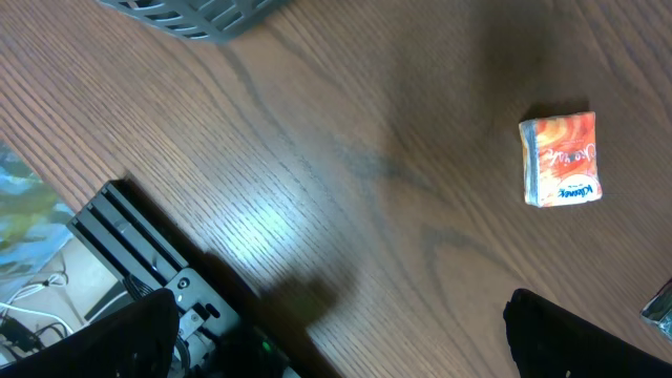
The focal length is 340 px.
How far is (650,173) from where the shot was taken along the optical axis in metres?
0.301

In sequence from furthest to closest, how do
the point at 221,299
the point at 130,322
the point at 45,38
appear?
the point at 45,38
the point at 221,299
the point at 130,322

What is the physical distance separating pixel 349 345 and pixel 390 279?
0.075 metres

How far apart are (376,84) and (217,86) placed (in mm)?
145

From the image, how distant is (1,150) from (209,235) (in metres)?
0.218

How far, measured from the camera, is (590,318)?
31.2 centimetres

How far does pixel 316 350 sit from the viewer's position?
0.325 metres

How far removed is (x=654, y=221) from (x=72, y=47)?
556 mm

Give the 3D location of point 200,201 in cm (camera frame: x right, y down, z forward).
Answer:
(-13.0, 1.0, 32.0)

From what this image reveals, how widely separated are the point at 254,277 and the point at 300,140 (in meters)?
0.137

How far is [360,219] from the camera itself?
1.032 feet

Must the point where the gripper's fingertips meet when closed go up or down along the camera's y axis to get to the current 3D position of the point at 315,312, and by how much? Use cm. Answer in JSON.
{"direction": "down", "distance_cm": 8.2}

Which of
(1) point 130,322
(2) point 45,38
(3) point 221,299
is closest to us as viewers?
(1) point 130,322

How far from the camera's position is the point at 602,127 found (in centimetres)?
30.0

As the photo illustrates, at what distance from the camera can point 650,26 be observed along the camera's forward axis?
0.293m

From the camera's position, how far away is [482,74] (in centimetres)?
30.1

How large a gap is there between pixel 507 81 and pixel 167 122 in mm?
312

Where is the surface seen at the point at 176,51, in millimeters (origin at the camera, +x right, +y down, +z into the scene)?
(-148, -127, 311)

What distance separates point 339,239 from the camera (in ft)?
1.039

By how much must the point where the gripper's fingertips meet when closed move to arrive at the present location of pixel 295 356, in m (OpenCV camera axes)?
(-0.040, 0.126, 0.231)

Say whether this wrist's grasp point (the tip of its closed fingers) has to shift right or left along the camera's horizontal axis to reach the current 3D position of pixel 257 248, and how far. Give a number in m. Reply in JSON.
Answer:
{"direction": "left", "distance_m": 0.075}

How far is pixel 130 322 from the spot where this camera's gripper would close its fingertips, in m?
0.050

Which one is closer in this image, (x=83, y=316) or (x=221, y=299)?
(x=221, y=299)

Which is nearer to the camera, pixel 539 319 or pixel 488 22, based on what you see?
pixel 539 319

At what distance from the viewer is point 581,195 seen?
0.277 meters

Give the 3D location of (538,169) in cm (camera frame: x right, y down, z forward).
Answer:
(16.3, -1.7, 27.6)
